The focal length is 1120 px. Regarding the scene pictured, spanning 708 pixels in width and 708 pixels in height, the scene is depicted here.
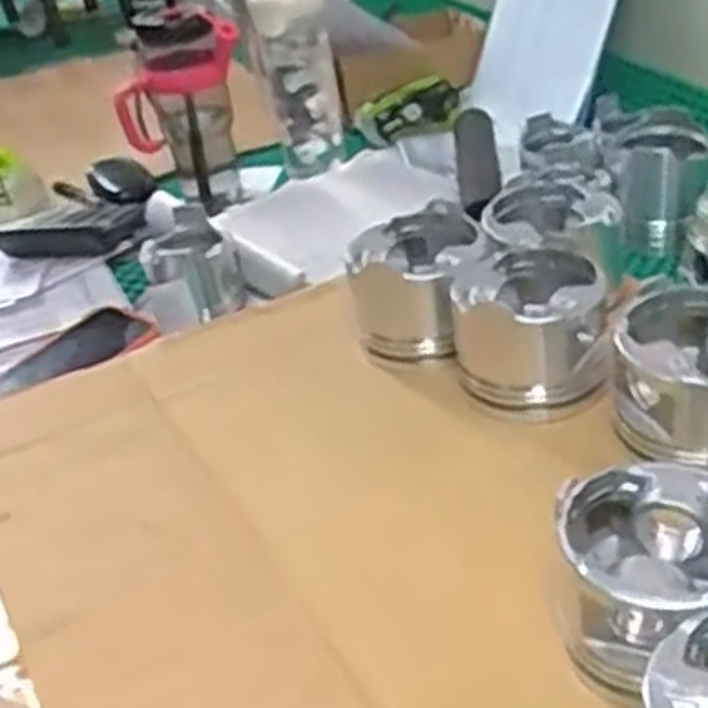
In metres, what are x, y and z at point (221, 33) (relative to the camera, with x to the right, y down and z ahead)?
(-0.152, -0.368, 1.326)

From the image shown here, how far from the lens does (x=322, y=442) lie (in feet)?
2.60

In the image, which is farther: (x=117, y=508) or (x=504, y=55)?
(x=504, y=55)

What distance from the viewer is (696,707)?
44.4 cm

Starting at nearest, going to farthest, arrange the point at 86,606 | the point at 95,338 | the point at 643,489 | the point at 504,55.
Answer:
the point at 643,489 < the point at 86,606 < the point at 95,338 < the point at 504,55

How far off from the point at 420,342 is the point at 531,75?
2.485 feet

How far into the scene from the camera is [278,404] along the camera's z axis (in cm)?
83.5

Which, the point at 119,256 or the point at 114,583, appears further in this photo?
the point at 119,256

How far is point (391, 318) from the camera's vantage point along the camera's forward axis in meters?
0.83

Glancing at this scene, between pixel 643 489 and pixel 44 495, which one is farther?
pixel 44 495

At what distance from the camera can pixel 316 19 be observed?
1.36 meters

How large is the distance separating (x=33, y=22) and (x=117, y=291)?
4.931 feet

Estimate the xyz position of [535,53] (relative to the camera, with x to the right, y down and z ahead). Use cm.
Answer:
(23.7, -38.9, 147.2)

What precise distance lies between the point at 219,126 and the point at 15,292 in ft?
1.17

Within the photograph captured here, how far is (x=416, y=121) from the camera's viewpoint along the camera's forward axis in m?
1.51

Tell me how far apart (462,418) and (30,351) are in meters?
0.54

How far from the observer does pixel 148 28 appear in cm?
133.5

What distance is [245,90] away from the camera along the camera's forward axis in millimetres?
1461

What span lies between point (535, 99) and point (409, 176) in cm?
20.4

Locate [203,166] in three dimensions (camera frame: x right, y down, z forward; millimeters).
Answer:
(-192, -239, 1465)

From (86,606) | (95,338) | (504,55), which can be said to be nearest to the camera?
(86,606)

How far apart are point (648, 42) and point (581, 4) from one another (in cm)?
10.4

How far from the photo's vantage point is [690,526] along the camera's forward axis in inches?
23.14
